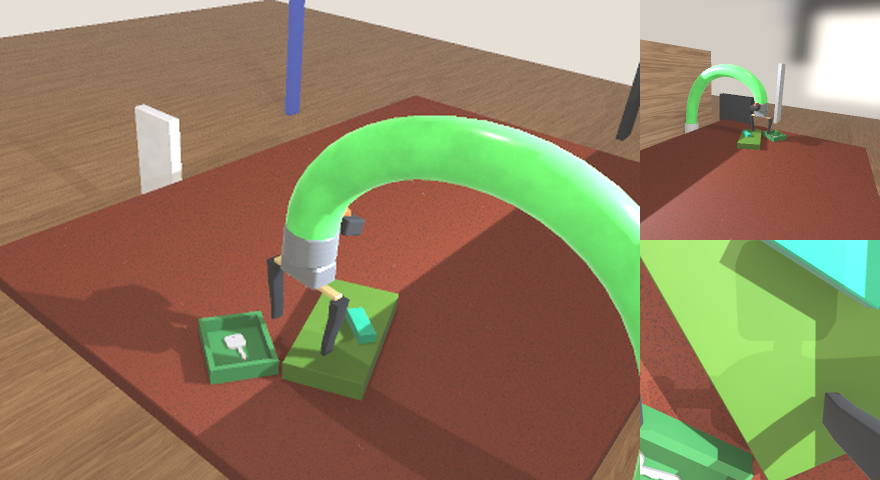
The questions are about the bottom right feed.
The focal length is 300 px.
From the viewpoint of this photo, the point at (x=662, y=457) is 0.201 meters away.
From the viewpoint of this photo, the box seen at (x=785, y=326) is 0.156 meters away.
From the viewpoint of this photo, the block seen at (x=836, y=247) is 0.131 meters away.
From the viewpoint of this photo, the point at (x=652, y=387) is 0.191 meters away.
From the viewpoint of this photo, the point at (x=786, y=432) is 0.172 meters away.
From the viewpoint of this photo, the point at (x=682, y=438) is 0.181 meters away.
